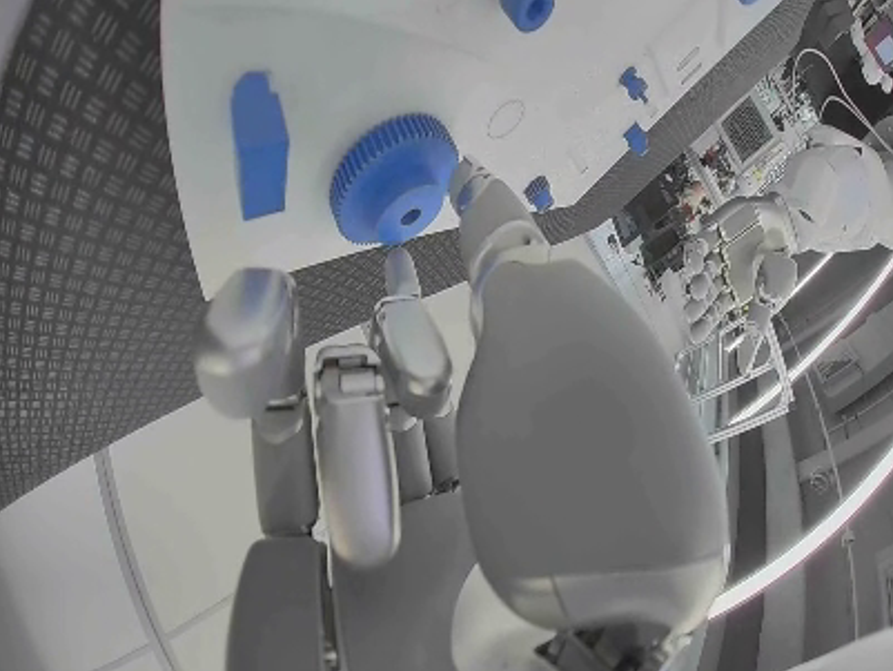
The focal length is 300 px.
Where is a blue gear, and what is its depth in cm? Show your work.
Position in the image: (393, 183)
Edge pixels: (342, 234), (446, 130)
Span in the image = √((446 − 342)² + (234 − 130)²) = 147 px
Actual span ≈ 5.5 cm
Depth = focal length × actual span ÷ span in the image = 300 × 5.5 ÷ 147 = 11.2 cm
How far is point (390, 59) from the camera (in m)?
0.081
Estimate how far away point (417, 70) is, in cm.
9.1
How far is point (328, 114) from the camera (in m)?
0.083
